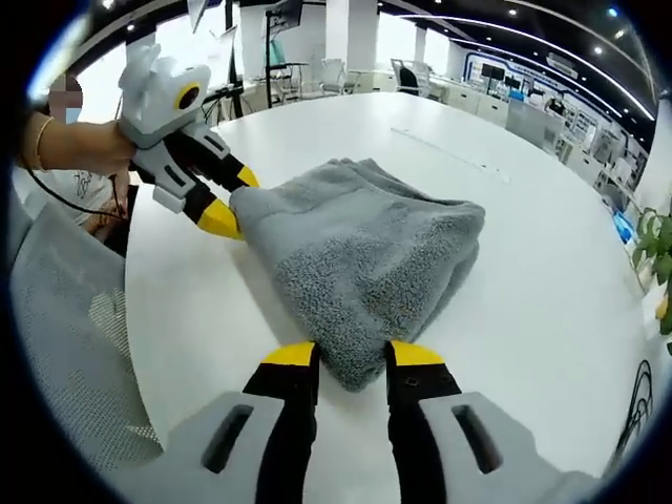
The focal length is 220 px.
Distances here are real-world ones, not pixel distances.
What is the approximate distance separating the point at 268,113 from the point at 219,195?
1.570ft

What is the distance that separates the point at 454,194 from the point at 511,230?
96 mm

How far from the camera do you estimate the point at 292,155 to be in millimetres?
348

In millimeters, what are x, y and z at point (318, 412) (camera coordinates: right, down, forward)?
(-19, 110, 114)

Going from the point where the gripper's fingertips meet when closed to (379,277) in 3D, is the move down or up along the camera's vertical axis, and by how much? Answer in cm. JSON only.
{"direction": "up", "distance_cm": 3.5}

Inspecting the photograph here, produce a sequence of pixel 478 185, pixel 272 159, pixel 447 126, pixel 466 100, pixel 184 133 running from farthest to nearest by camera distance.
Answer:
1. pixel 466 100
2. pixel 447 126
3. pixel 272 159
4. pixel 478 185
5. pixel 184 133

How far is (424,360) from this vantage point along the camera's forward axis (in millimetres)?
85

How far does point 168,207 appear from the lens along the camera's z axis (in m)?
0.135

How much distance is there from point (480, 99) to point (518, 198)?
2516mm

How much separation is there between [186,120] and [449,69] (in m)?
7.165

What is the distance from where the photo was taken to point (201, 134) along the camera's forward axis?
16.7 centimetres

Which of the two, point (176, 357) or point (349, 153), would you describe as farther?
point (349, 153)

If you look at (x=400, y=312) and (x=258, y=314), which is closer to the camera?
(x=400, y=312)

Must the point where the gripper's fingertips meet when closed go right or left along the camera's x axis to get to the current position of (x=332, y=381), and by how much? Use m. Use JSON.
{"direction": "left", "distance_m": 0.022}

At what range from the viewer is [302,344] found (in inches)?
4.07

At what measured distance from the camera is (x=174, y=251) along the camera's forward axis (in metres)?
0.203

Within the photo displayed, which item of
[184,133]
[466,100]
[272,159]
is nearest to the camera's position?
[184,133]

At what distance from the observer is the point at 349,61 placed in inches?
123.02

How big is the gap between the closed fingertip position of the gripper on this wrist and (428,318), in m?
0.061

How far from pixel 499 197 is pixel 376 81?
13.394 ft

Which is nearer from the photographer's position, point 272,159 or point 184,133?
point 184,133

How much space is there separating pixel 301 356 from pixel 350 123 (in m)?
0.519

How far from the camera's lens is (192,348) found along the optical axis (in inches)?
5.28

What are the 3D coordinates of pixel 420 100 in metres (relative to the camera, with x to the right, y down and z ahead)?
(0.332, -0.656, 0.814)

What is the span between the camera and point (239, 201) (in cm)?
17.8

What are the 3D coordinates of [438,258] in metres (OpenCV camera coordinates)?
(0.060, 0.010, 0.138)

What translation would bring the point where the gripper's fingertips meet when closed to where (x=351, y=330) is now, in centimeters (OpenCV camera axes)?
(-0.9, -0.9, -1.4)
